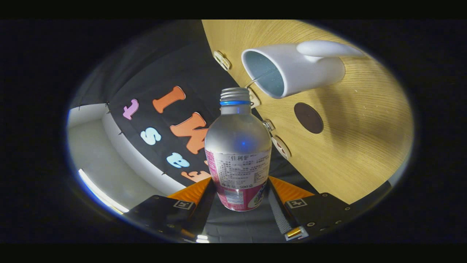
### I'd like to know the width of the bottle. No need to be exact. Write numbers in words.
six centimetres

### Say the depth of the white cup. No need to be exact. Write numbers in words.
six centimetres

